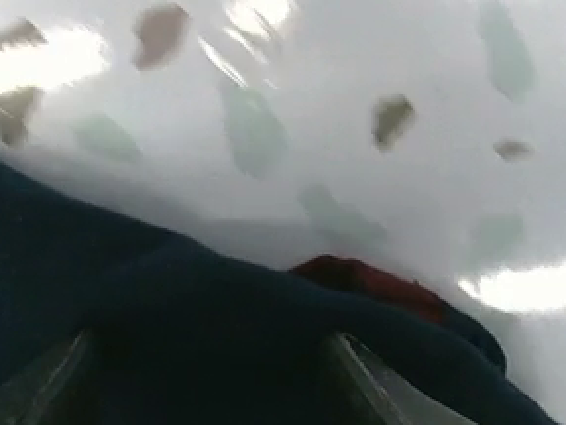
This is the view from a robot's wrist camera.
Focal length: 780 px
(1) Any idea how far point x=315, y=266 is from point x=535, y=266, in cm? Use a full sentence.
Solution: Going straight from point x=315, y=266 to point x=535, y=266 covers 4.3 centimetres.
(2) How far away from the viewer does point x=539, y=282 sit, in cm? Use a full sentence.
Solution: In camera coordinates, point x=539, y=282 has a depth of 15.8 centimetres.
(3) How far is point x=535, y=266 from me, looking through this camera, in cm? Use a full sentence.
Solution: The depth of point x=535, y=266 is 15.8 centimetres.
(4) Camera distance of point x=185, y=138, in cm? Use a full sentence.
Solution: Point x=185, y=138 sits 15.7 centimetres from the camera.
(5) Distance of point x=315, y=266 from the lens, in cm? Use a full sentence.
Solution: Point x=315, y=266 sits 16.1 centimetres from the camera.
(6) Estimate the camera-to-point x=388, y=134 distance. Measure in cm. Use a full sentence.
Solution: Point x=388, y=134 appears at a camera distance of 15.4 centimetres.
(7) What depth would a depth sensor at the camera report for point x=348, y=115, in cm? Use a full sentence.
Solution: In this image, the depth of point x=348, y=115 is roughly 15.3 centimetres.
